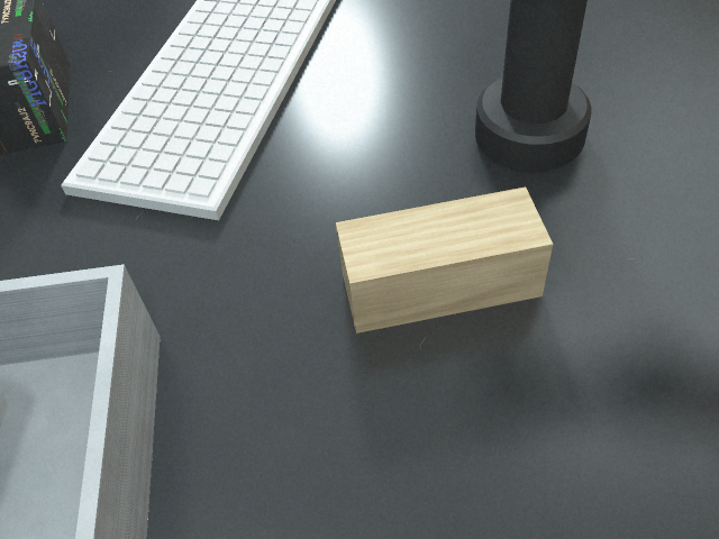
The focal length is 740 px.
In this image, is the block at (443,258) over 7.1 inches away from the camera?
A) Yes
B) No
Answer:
A
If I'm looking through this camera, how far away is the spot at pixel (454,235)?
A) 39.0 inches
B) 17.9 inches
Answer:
B
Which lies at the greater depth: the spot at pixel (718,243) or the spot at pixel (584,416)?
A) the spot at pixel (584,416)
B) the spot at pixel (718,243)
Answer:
B
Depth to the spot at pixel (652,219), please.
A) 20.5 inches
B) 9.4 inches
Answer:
A
